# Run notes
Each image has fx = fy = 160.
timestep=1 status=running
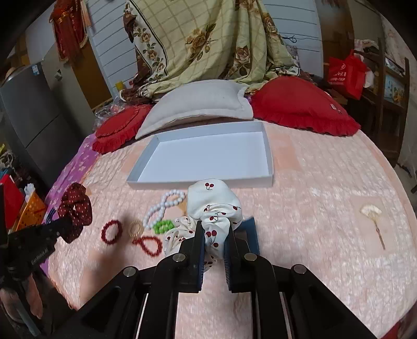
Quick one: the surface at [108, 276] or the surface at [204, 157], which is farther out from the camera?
The surface at [204, 157], I'd say.
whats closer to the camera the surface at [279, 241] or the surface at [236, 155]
It's the surface at [279, 241].
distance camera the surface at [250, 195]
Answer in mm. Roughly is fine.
298 mm.
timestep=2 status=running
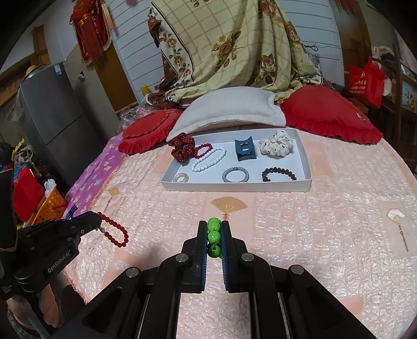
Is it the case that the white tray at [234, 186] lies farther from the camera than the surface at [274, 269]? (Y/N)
Y
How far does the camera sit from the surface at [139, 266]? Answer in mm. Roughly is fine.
The depth is 263 mm.
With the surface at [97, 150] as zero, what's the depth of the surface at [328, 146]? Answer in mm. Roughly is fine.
Something like -974 mm.
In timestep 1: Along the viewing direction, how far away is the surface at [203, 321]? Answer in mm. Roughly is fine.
The depth is 168 mm.
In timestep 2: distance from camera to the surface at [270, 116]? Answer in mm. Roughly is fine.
Roughly 437 mm from the viewpoint.
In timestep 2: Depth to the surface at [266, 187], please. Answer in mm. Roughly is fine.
Roughly 301 mm.
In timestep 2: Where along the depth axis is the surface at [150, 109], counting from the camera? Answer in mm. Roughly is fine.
Roughly 949 mm from the viewpoint.
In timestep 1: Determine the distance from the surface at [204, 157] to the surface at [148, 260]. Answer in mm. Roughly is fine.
Best guess: 272 mm.
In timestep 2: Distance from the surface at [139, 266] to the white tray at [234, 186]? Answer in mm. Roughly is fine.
Looks like 250 mm.
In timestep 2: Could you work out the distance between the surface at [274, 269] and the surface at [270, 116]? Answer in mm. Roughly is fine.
approx 474 mm
